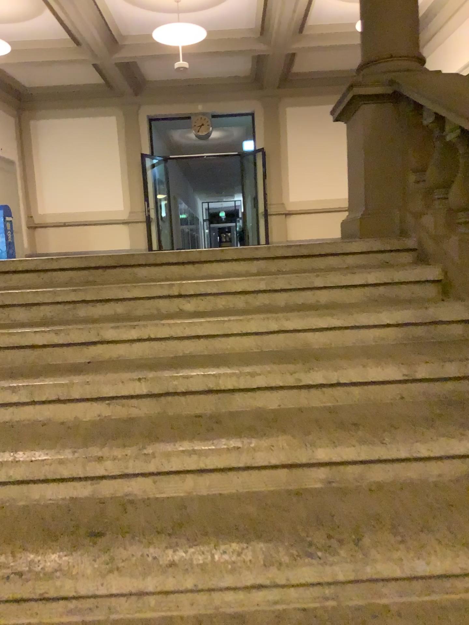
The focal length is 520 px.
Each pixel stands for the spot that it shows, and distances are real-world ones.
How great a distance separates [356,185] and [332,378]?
1.80 metres

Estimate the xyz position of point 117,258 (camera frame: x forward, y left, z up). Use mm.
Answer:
(2928, 655, 264)

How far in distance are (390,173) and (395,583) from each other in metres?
2.45

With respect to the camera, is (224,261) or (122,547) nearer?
(122,547)

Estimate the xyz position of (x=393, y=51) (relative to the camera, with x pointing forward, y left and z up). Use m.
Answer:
(3.16, -0.97, 1.55)

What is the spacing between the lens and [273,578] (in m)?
1.26

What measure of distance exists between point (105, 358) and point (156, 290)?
0.54 m

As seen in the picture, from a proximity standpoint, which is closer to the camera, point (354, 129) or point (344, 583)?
point (344, 583)

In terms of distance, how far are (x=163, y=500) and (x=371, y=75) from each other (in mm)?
2616

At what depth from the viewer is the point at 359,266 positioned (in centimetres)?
274

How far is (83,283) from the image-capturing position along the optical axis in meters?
2.72

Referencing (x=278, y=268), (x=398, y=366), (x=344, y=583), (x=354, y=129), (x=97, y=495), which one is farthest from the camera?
(x=354, y=129)

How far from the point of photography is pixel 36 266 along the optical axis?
2.94 meters

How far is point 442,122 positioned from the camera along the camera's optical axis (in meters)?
2.71

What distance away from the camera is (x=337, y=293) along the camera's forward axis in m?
2.52

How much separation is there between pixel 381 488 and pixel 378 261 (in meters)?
1.46

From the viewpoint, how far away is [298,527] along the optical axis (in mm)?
1403

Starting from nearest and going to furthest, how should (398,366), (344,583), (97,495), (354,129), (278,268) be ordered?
(344,583)
(97,495)
(398,366)
(278,268)
(354,129)

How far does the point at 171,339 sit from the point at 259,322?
401mm

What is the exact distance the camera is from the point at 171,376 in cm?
196

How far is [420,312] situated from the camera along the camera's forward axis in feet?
7.58

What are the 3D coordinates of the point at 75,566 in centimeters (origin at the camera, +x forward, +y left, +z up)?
(128, 39, -64)

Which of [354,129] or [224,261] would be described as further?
[354,129]
